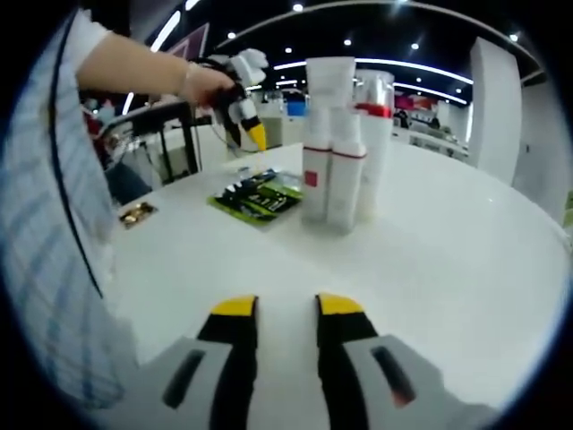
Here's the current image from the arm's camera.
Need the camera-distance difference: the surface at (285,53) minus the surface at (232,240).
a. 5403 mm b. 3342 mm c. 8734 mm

b

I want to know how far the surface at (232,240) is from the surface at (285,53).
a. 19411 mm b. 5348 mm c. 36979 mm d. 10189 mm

b

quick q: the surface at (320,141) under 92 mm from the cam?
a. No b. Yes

a

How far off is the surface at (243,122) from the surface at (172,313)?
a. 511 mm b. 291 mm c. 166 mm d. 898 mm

b

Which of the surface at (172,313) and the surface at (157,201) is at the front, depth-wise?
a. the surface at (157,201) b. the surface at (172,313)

b

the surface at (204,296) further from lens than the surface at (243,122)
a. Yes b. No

b

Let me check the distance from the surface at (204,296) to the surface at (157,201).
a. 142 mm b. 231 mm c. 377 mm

b

